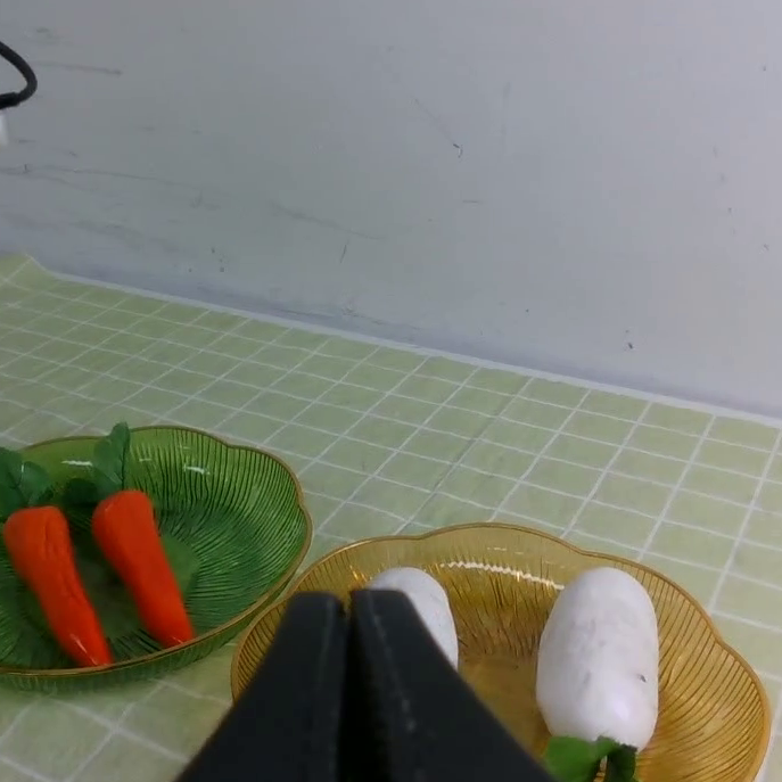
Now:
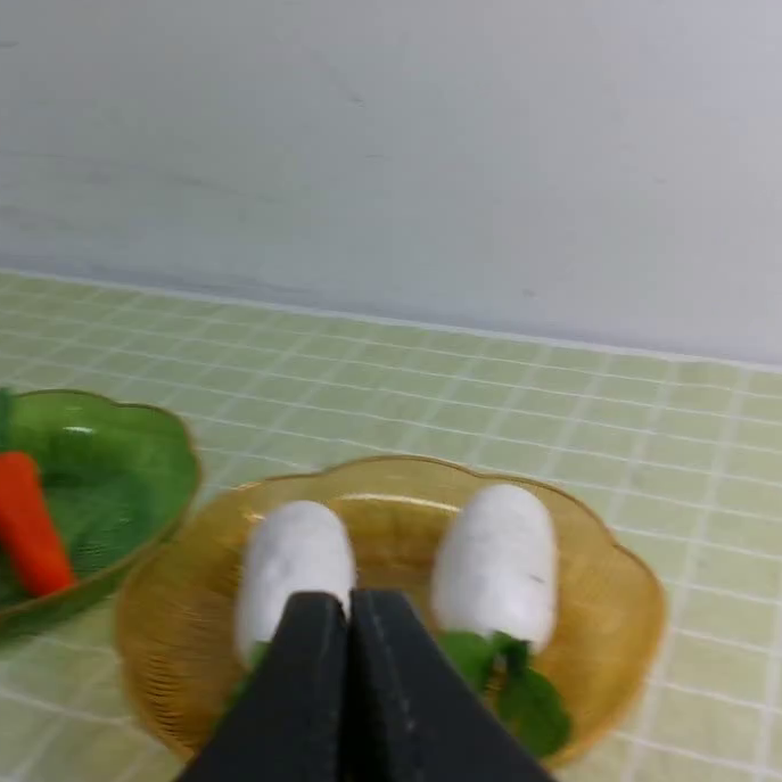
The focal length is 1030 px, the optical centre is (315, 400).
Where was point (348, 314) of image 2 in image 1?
[451, 354]
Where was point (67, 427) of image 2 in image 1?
[181, 465]
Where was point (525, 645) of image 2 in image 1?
[629, 751]
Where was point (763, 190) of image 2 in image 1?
out of view
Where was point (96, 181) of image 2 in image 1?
[212, 207]
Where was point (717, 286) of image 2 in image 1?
out of view
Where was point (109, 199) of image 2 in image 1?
[224, 226]
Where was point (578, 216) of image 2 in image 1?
[692, 279]
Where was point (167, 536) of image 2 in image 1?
[282, 593]
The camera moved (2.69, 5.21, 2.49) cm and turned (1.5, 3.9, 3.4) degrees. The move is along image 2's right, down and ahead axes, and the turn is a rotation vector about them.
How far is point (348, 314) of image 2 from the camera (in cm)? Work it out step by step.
Match in image 1: (451, 354)
Lens distortion: small
Without the rotation = (451, 354) rotated by (-1.5, -3.9, -3.4) degrees = (378, 375)
Shift in y = 375 - 314 = 61 px
Pixels from centre = 375 - 400 = -25 px
Depth = (focal length · move down - pixels from centre · move ahead) / shift = (1030 · 5.21 - (-25) · 2.49) / 61 = (5366.3 - (-62.25)) / 61 = 5428.55 / 61 = 89.0 cm
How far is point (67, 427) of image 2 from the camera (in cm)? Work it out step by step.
Match in image 1: (181, 465)
Lens distortion: small
Without the rotation = (181, 465) rotated by (-1.5, -3.9, -3.4) degrees = (114, 503)
Shift in y = 503 - 427 = 76 px
Pixels from centre = 503 - 400 = 103 px
Depth = (focal length · move down - pixels from centre · move ahead) / shift = (1030 · 5.21 - 103 · 2.49) / 76 = (5366.3 - 256.47) / 76 = 5109.83 / 76 = 67.2 cm
